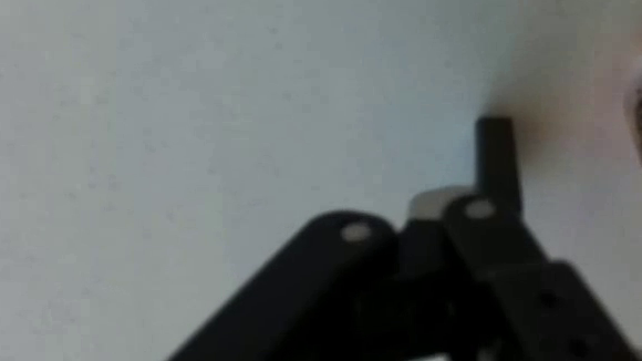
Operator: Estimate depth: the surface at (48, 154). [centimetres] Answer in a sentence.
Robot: Relative to the camera, the surface at (48, 154) sits at a depth of 15.0 cm.
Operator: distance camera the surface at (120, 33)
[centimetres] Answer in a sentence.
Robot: The range from the camera to the surface at (120, 33) is 14.0 cm.
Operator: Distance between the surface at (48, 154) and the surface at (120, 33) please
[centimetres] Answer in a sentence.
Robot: Measured point to point, the surface at (48, 154) and the surface at (120, 33) are 2.5 cm apart.
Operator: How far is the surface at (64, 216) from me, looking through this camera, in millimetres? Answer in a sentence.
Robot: In this image, the depth of the surface at (64, 216) is roughly 156 mm.
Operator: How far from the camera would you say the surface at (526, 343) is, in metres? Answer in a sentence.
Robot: The estimated depth of the surface at (526, 343) from the camera is 0.089 m.
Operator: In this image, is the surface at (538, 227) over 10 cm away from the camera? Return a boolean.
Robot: True
